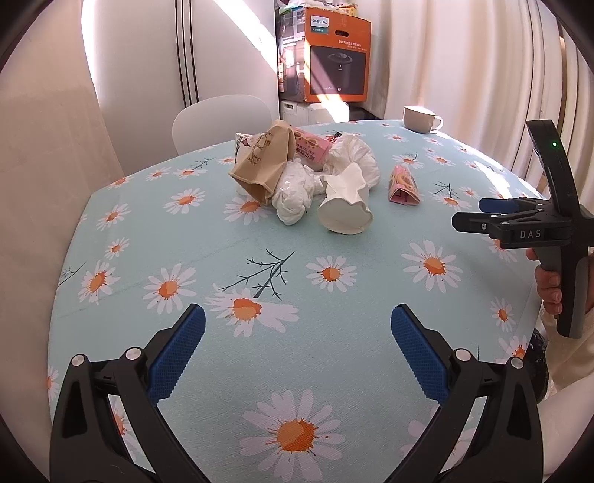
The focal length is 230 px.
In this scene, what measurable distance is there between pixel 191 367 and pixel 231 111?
87.5 cm

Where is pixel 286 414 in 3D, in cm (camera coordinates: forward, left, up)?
(10.9, 0.6, -10.4)

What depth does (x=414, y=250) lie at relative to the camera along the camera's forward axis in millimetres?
207

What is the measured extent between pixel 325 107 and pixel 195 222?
104.5 centimetres

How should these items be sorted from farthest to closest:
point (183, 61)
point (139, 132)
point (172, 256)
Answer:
1. point (139, 132)
2. point (183, 61)
3. point (172, 256)

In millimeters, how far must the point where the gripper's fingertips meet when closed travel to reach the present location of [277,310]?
41

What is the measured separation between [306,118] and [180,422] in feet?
4.03

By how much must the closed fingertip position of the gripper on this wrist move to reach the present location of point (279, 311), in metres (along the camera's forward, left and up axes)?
(0.034, 0.012, -0.017)

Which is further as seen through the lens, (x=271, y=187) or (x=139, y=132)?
(x=139, y=132)

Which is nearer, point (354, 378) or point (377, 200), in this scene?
point (354, 378)

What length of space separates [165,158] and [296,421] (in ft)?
4.16

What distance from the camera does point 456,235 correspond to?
0.22 meters

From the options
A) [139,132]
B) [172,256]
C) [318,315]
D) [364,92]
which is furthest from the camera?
[364,92]

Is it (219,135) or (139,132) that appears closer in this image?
(219,135)

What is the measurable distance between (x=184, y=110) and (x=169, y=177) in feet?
1.73

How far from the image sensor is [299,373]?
130 millimetres

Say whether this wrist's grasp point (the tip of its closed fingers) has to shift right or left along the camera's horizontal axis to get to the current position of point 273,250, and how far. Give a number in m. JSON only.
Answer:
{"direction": "left", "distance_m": 0.021}

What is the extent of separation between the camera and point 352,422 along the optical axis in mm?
102

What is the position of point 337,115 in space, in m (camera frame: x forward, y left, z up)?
(1.077, -0.220, 0.673)

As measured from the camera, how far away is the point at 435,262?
0.20 m

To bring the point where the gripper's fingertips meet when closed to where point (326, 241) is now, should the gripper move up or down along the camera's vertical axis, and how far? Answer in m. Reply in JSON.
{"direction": "up", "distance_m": 0.035}

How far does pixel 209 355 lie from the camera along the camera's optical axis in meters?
0.14

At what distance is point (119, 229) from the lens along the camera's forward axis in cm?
24.3

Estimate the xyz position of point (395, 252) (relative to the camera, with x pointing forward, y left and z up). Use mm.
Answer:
(206, -95, -10)

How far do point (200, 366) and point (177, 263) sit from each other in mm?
107

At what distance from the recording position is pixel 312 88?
93.7cm

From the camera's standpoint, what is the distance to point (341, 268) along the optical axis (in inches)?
7.62
